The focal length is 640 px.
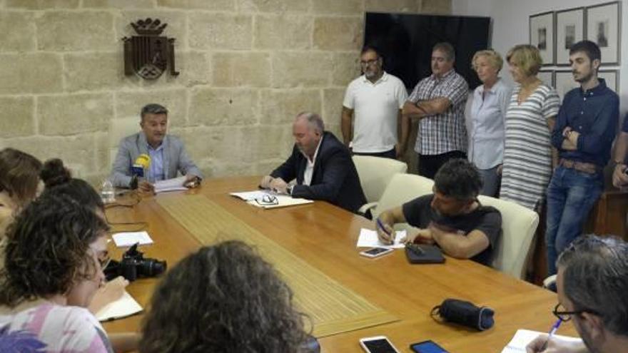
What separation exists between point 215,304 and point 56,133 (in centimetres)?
402

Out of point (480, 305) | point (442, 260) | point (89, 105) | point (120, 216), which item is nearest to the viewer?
point (480, 305)

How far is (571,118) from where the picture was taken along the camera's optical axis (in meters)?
3.71

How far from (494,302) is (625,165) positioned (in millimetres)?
2091

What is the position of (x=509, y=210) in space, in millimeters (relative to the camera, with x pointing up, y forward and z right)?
(-134, 2523, 766)

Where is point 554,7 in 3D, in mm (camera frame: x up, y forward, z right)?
(1194, 4539, 1700)

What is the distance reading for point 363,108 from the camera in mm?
5062

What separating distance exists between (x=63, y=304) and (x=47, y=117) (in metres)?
3.40

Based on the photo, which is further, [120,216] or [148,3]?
[148,3]

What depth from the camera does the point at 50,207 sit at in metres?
1.43

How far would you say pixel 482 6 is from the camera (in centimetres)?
542

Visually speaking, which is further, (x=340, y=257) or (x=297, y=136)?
(x=297, y=136)

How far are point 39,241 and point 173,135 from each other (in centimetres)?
320

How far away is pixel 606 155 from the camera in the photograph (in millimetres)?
3664

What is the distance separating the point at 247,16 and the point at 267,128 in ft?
2.93

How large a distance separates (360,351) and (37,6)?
12.0 ft

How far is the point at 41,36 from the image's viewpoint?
14.2 ft

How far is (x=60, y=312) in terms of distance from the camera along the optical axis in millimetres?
1295

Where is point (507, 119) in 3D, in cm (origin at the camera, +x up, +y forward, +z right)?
(36, 411, 123)

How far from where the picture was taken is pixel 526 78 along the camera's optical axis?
4.00 m

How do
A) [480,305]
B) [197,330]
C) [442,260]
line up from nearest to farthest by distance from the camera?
[197,330], [480,305], [442,260]

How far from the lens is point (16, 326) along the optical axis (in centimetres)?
127

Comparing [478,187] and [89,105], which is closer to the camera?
[478,187]
